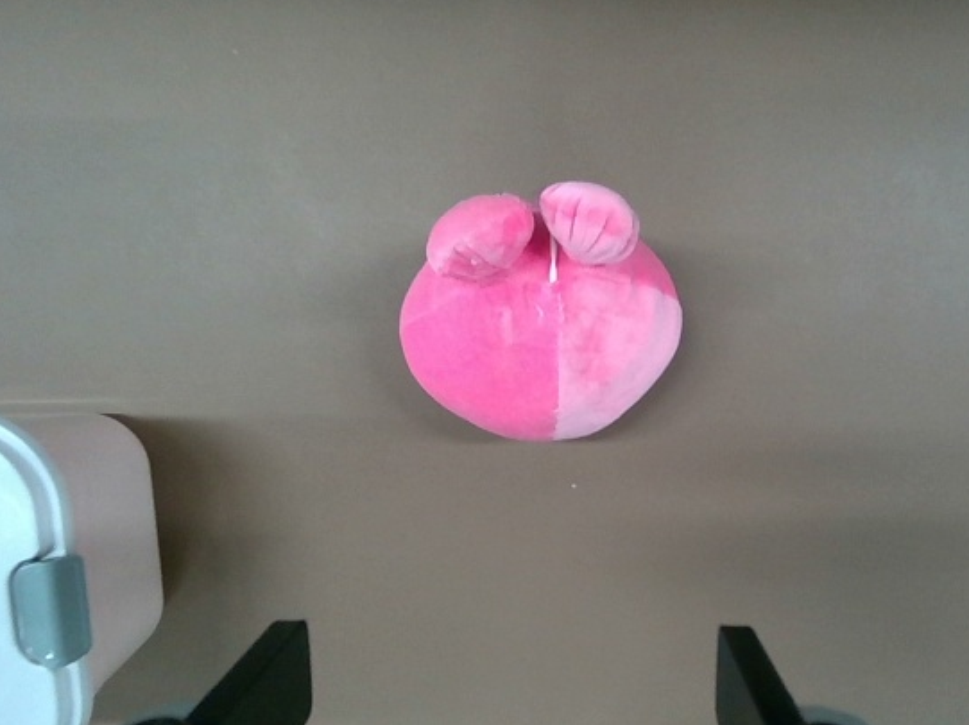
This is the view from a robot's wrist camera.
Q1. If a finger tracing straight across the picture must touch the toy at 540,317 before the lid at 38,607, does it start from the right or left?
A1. Right

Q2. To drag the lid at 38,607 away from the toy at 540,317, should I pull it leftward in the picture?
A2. Yes

